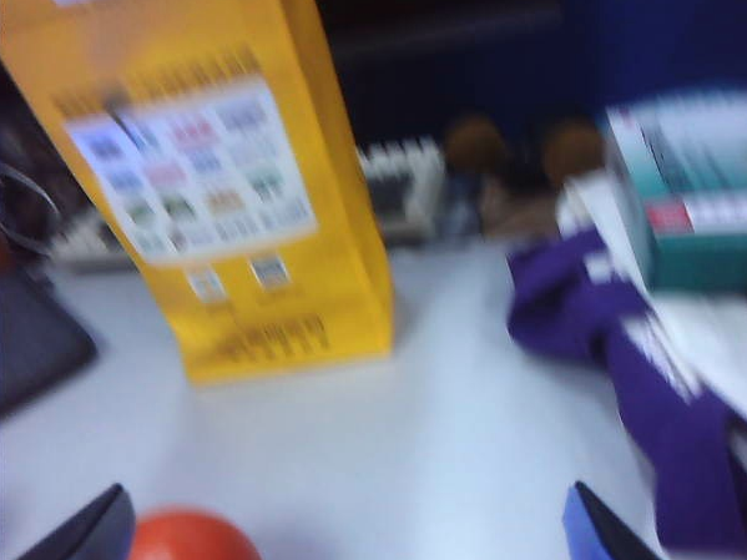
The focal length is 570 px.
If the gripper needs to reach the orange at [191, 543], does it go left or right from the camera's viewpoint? left
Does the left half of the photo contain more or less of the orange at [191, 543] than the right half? more
